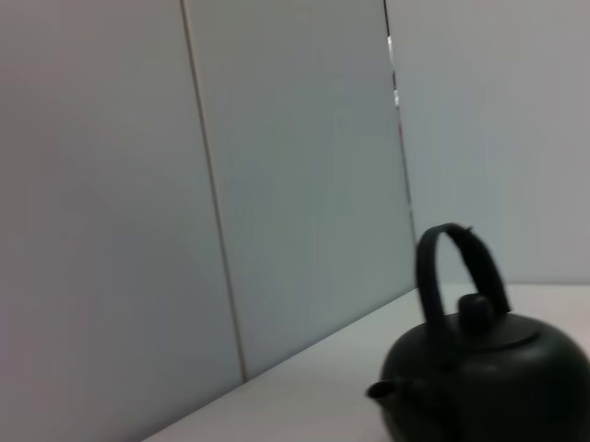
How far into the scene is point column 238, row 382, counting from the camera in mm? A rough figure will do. Looks like 571 mm.
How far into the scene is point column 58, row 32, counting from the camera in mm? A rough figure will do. Looks like 445 mm.
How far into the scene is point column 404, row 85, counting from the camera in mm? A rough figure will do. Looks like 846 mm.
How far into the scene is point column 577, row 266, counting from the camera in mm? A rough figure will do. Looks like 753 mm.
